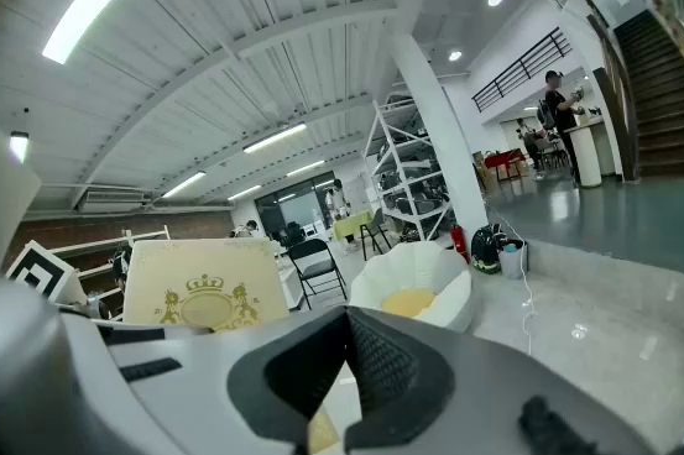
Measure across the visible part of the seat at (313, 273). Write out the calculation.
Actual span: about 45.8 cm
Edges: (300, 278), (336, 265)
Span in pixels = sqrt((336 - 300)^2 + (278 - 265)^2) = 38 px
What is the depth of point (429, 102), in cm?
174.2
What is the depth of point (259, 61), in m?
1.725
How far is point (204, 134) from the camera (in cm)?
260.4
